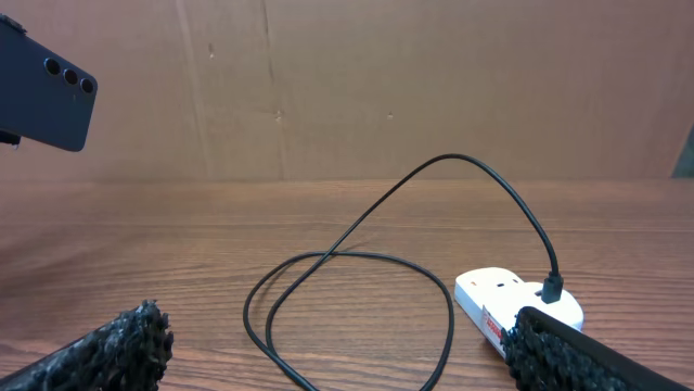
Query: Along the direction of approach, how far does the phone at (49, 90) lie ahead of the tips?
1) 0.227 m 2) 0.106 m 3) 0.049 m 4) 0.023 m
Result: 1)
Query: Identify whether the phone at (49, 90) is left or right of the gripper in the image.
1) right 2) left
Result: 2)
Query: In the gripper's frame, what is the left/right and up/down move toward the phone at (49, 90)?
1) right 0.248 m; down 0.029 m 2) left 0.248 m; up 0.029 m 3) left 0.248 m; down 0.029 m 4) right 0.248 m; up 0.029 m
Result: 2)
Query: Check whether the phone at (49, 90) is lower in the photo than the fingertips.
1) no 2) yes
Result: 1)
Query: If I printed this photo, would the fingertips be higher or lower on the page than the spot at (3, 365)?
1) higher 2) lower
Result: 1)
